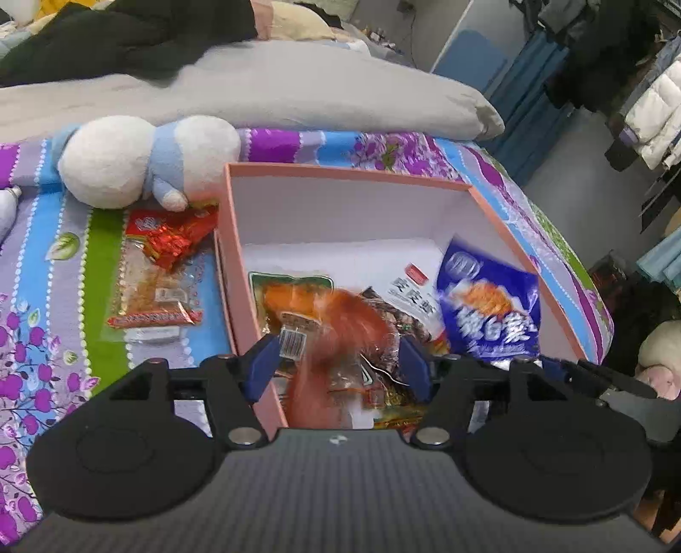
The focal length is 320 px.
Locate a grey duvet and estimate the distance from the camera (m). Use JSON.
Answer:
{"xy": [298, 94], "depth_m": 0.517}

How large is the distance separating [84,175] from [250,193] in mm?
187

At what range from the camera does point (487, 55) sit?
129.7 cm

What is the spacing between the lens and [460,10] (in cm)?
128.9

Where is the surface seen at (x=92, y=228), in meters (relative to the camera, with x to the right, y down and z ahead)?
(-0.289, -0.046, 0.286)

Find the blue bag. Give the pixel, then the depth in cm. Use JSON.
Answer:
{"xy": [490, 311], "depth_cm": 22.0}

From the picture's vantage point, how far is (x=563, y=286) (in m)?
0.571

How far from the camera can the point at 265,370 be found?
0.117 meters

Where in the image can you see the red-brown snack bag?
(341, 340)

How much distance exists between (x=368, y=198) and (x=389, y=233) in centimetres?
8.7

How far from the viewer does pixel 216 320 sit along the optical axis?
288 mm

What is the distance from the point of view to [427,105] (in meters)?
0.721

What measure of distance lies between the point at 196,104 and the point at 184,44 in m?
0.249

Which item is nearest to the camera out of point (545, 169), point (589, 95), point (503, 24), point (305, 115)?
point (305, 115)

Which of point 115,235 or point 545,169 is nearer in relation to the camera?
point 115,235

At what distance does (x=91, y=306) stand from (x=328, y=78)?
626mm

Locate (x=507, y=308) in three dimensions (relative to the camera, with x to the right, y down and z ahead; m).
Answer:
(0.129, 0.031, 0.222)

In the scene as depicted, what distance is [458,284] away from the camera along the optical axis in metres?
0.232

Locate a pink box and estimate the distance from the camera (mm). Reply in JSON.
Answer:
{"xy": [341, 172], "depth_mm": 321}

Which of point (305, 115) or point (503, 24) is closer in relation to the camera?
point (305, 115)

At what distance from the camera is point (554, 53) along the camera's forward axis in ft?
4.720
